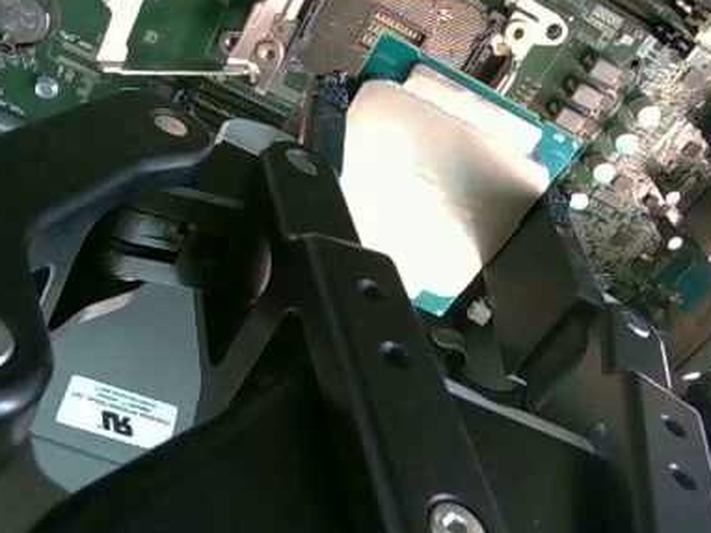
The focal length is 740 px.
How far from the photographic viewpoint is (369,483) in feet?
0.216

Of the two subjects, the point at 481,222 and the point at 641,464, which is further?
the point at 481,222

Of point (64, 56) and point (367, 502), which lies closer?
point (367, 502)

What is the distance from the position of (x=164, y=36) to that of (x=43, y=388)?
0.678 ft

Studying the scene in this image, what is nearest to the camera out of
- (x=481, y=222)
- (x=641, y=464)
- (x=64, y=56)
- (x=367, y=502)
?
(x=367, y=502)

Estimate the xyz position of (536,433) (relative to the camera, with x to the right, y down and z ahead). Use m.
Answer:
(0.022, 0.020, 0.091)

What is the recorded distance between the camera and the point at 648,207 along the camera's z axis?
0.285 meters

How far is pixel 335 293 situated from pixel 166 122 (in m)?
0.040

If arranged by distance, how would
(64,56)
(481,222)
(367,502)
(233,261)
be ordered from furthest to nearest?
1. (64,56)
2. (481,222)
3. (233,261)
4. (367,502)

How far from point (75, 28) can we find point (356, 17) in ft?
0.315

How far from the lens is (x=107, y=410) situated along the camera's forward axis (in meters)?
0.200

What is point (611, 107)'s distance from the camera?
0.259 m

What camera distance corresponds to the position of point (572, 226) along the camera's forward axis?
0.472 feet

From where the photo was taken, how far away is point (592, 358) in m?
0.116

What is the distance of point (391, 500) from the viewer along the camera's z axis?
0.209 feet

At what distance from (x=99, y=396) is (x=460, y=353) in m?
0.146

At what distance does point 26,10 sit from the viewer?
23.8 centimetres

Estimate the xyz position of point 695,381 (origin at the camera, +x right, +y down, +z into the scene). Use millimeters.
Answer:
(55, 19, 119)

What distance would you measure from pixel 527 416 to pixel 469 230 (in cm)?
6.4

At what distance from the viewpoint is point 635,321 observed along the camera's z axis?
0.403 ft

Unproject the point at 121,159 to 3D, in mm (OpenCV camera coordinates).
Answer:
(-30, -14, 93)

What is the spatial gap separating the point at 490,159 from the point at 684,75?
0.147 meters

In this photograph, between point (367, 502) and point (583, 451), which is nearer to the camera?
point (367, 502)
